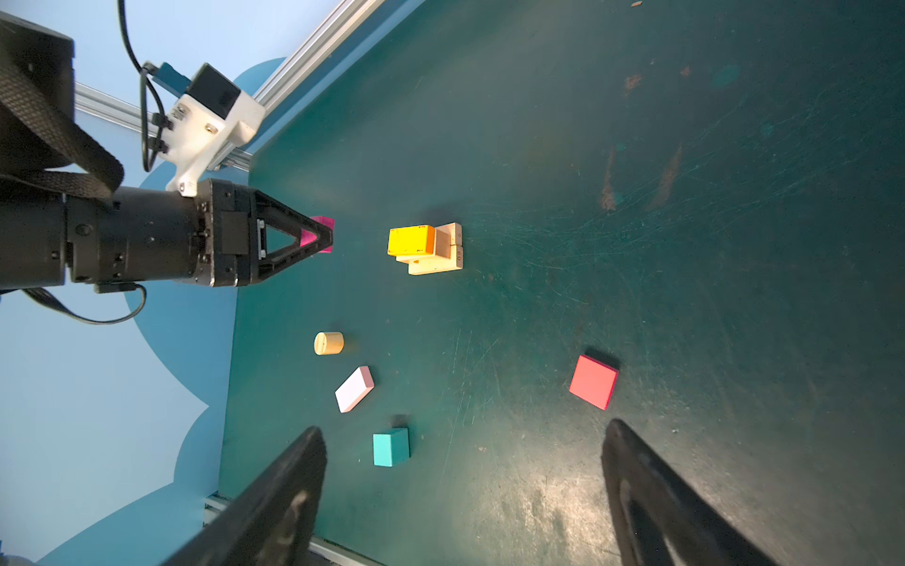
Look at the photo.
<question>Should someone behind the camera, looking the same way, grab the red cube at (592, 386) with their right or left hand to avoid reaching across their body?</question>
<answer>Right.</answer>
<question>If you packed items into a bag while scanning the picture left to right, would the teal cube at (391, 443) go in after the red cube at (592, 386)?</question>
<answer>No.</answer>
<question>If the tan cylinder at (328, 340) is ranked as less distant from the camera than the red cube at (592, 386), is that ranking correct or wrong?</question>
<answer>Wrong.</answer>
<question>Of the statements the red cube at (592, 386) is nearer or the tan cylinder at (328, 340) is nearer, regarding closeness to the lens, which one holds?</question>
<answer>The red cube is nearer.</answer>
